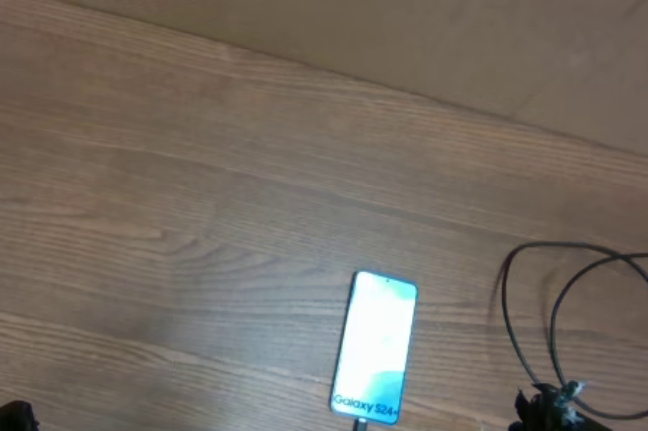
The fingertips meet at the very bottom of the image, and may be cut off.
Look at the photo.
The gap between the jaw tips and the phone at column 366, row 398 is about forty-three centimetres.
